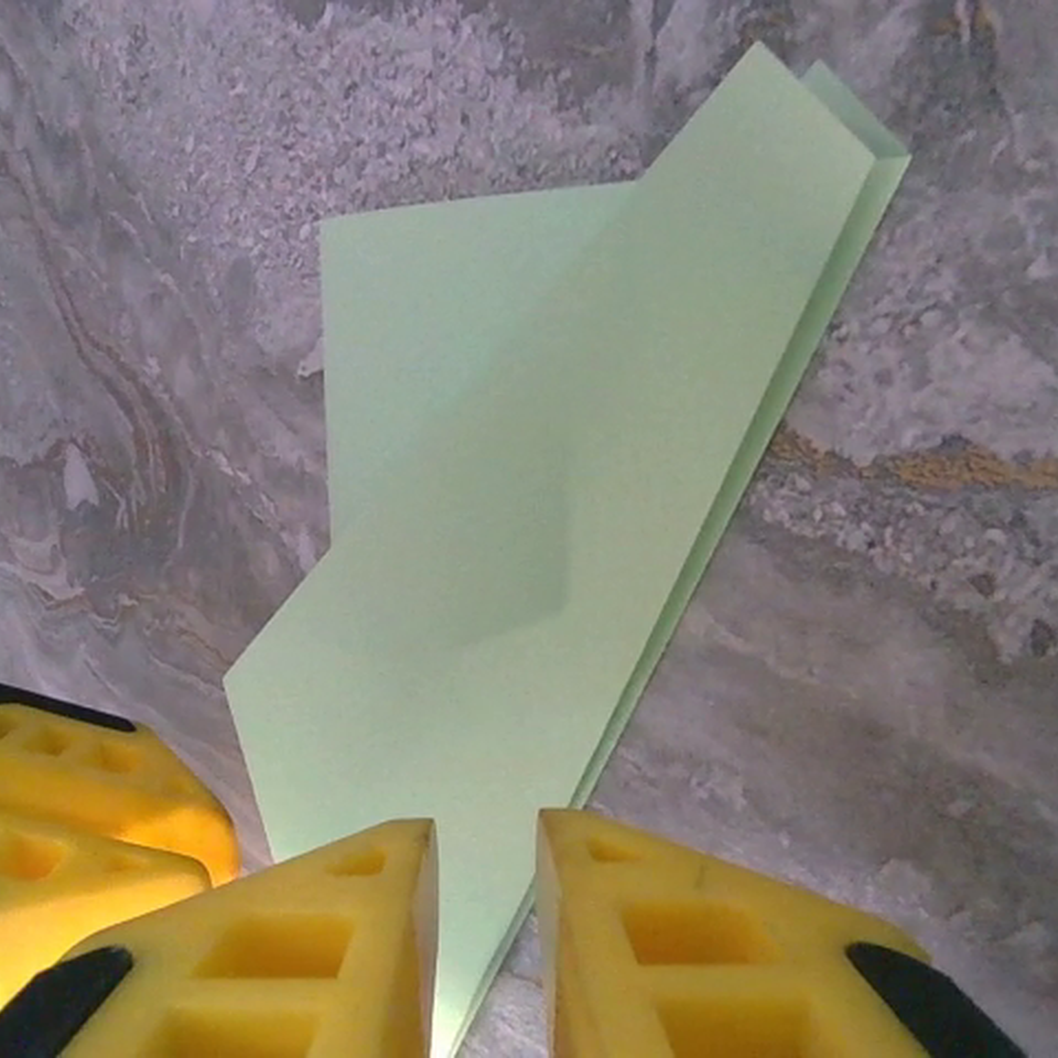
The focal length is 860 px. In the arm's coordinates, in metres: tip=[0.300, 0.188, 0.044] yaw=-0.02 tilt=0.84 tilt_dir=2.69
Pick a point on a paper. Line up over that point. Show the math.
Paper: at (560, 369)
Spot straight below the gripper: (646, 773)
Error right in the picture ≈ -0.011 m
Error up in the picture ≈ 0.053 m
Picture right, in the arm's axes = (cos(yaw), sin(yaw)) = (cos(-0.02), sin(-0.02)) = (1.000, -0.020)
Picture up, in the arm's axes = (-sin(yaw), cos(yaw)) = (0.020, 1.000)
Move = error right · picture right + error up · picture up = -0.011 · (1.000, -0.020) + 0.053 · (0.020, 1.000) = (-0.010, 0.053) m
Goal = tip + move = (0.300, 0.188) + (-0.010, 0.053) = (0.290, 0.241) m
Length of the move = √((-0.010)² + 0.053²) = 0.054 m
Lined up already (within 0.02 m)? 0.054 ≥ 0.02, so no
